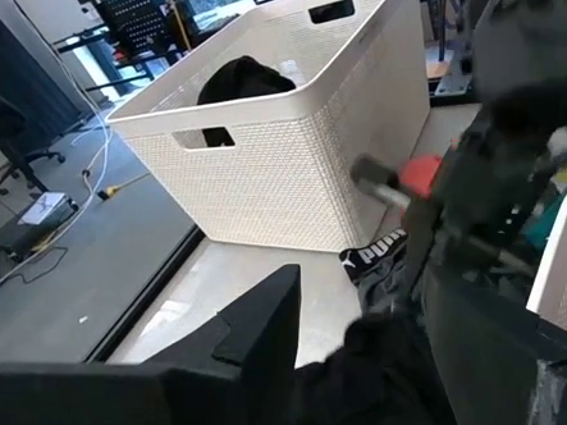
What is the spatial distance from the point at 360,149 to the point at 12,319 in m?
2.59

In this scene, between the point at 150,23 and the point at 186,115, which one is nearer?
the point at 186,115

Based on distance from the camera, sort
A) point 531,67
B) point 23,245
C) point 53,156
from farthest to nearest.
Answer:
point 53,156
point 23,245
point 531,67

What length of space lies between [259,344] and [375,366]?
30.2cm

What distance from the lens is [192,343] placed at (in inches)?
2.63

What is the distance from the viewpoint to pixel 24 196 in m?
3.62

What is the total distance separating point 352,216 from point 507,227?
0.648ft

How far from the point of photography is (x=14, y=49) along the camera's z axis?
4161mm

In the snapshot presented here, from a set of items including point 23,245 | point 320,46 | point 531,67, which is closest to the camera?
point 531,67

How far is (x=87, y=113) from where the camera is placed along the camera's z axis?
4.77m

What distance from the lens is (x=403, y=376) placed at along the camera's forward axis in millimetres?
321

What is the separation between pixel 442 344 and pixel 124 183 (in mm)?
3387

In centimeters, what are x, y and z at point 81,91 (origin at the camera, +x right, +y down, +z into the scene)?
(-214.6, -129.1, 455.0)

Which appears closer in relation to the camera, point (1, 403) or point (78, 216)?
point (1, 403)

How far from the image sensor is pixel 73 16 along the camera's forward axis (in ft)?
12.91

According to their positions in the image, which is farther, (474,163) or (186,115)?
(186,115)

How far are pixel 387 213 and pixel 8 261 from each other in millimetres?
3177

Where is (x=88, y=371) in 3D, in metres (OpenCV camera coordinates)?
(-0.017, 0.014, 0.036)

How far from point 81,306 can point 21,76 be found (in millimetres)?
3099

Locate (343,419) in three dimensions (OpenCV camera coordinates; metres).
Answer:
(0.046, 0.157, 0.310)

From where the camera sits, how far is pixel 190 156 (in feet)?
1.57

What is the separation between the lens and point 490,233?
266 mm

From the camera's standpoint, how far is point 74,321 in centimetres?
213.4
